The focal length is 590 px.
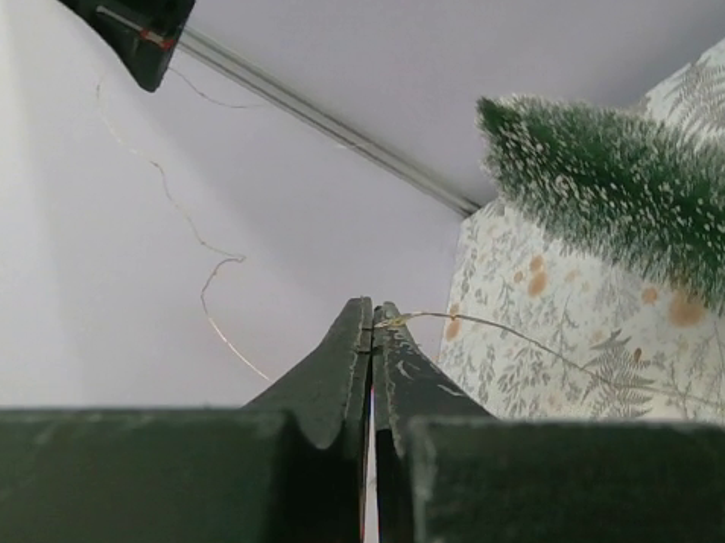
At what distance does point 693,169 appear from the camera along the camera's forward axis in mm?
383

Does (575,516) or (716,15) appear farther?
(716,15)

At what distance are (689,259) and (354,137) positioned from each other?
0.752 metres

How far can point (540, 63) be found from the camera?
34.47 inches

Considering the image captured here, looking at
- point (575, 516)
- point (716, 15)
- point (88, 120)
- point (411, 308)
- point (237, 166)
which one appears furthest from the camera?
point (411, 308)

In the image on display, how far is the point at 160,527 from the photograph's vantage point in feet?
0.101

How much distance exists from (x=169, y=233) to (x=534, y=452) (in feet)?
2.882

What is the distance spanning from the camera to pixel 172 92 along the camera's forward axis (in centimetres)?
95.1

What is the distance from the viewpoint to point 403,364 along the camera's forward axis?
10.1 centimetres

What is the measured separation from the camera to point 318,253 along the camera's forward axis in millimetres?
974

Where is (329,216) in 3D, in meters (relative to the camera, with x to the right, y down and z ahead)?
(-0.057, -0.094, 1.013)

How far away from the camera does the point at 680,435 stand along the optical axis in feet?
0.108

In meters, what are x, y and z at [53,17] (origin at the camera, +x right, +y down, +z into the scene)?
(-0.476, -0.391, 0.899)

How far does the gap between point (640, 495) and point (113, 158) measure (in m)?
0.929

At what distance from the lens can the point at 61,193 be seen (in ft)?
2.647

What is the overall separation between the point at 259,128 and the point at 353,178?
18.9 cm

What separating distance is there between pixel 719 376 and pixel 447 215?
0.671 meters

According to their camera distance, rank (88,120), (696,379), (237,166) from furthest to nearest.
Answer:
(237,166) → (88,120) → (696,379)

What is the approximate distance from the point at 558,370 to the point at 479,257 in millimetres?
342

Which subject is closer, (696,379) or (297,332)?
(696,379)

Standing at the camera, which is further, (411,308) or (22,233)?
(411,308)

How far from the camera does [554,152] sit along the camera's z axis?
0.339 meters

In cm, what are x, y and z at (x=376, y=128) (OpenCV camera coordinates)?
(2.5, -26.2, 107.6)
